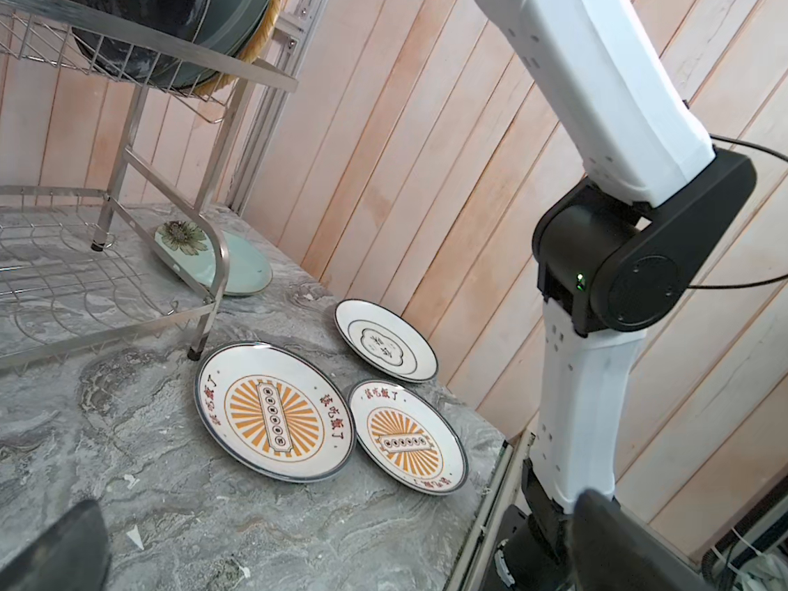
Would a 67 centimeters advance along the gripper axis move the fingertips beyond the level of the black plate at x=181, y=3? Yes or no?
Yes

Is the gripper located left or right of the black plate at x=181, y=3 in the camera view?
Right

